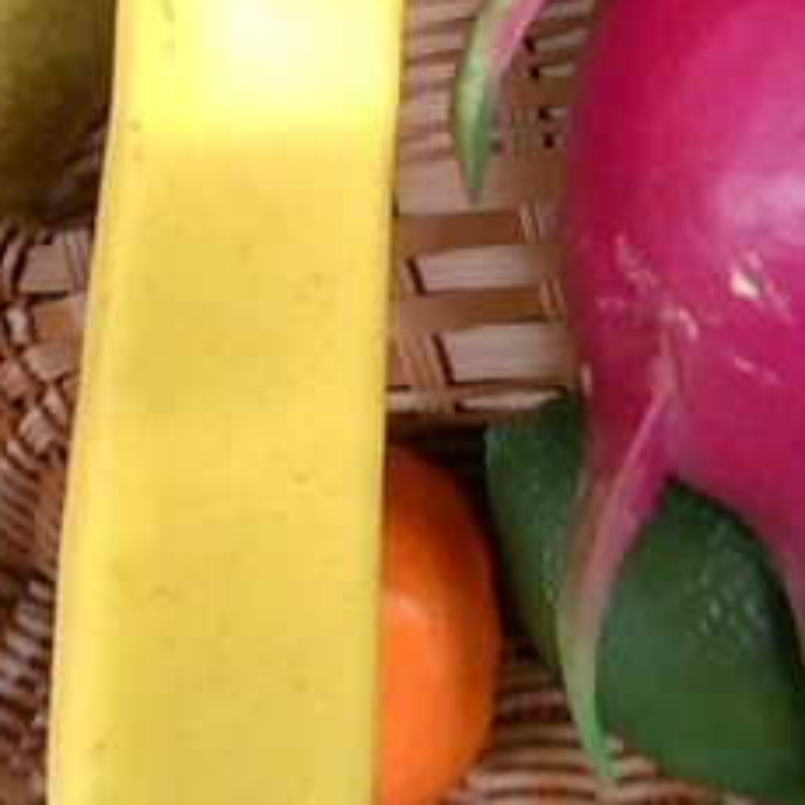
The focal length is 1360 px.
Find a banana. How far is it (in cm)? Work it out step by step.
Location: (222, 516)
Edge pixels: (80, 375), (381, 390)
Apparent size = sqrt((381 - 80)^2 + (390 - 375)^2) = 301 px
Actual size ≈ 3.0 cm
Distance from the camera = focal length * actual size / apparent size = 1360 * 3.0 / 301 = 13.6 cm
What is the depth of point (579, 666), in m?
0.206
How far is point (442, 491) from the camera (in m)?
0.261
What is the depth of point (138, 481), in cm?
13.3
